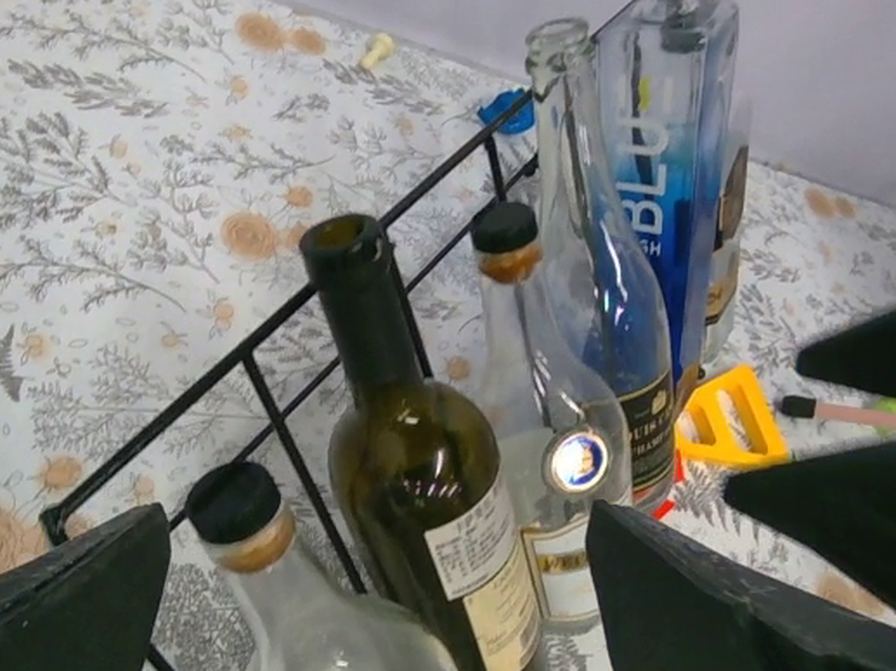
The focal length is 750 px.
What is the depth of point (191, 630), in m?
0.41
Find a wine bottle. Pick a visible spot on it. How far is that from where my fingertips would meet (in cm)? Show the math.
Where the fingertips would meet: pixel (378, 518), depth ≈ 14.9 cm
Wine bottle: pixel (432, 503), depth ≈ 29.7 cm
Forward = object depth - fingertip depth = 29.7 - 14.9 = 14.8 cm
Right of the fingertips ≈ 1.9 cm
Down from the fingertips ≈ 1.3 cm
Distance = sqrt(forward^2 + right^2 + down^2) = sqrt(14.8^2 + 1.9^2 + 1.3^2) = 15.0 cm
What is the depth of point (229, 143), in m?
0.55
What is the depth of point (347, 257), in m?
0.25
